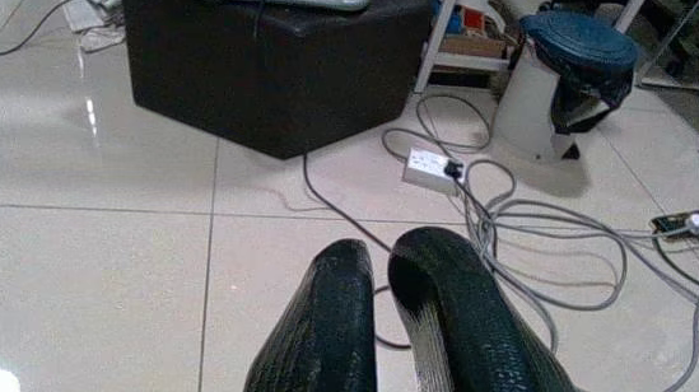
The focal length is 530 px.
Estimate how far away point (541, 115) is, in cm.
126.2
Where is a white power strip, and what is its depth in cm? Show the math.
Pixel: (427, 167)
Endpoints: (406, 162), (464, 181)
Span in pixels = √((464 - 406)² + (181 - 162)²) = 61 px
Physical span ≈ 13.9 cm
Distance from the camera = focal length · physical span / span in pixels = 530 · 13.9 / 61 = 120.8 cm
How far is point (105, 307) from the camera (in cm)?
83.7
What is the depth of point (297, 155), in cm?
118.0
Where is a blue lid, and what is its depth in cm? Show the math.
Pixel: (573, 37)
Endpoints: (521, 20), (636, 58)
Span in pixels = √((636 - 521)² + (58 - 20)²) = 121 px
Physical span ≈ 26.5 cm
Distance from the camera = focal length · physical span / span in pixels = 530 · 26.5 / 121 = 116.1 cm
